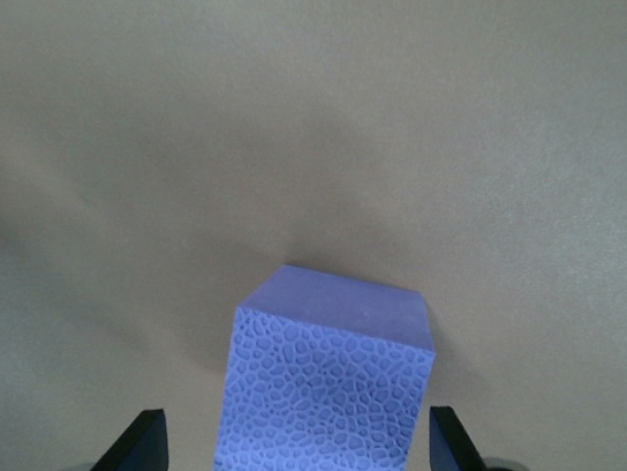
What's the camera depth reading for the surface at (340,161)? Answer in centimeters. 18.1 centimetres
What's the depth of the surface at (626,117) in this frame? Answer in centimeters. 16.1 centimetres
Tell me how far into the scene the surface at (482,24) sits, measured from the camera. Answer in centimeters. 16.5 centimetres
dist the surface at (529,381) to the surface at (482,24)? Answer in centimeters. 14.3 centimetres
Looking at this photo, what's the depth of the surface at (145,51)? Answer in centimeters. 18.8 centimetres
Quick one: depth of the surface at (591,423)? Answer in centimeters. 17.9 centimetres
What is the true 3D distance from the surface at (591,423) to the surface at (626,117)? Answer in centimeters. 12.4 centimetres
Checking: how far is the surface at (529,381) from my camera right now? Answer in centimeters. 18.1 centimetres
